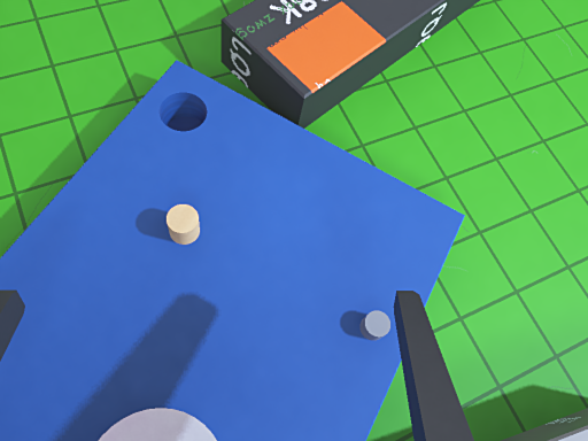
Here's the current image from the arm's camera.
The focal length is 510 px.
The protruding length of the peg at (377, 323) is 0.6 cm.
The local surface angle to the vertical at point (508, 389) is 90°.
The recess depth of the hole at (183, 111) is 1.5 cm.
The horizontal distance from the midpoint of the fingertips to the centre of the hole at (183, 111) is 8.1 cm.
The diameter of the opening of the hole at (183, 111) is 1.7 cm.
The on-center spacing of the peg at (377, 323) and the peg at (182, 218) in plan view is 6.9 cm.
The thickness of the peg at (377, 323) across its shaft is 0.8 cm.
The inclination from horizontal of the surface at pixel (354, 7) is 0°.
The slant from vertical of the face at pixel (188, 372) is 90°.
